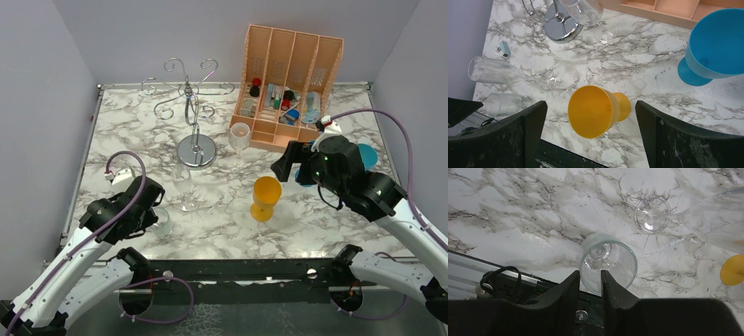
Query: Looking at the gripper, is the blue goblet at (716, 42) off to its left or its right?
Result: right
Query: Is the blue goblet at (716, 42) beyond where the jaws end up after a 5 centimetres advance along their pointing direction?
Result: Yep
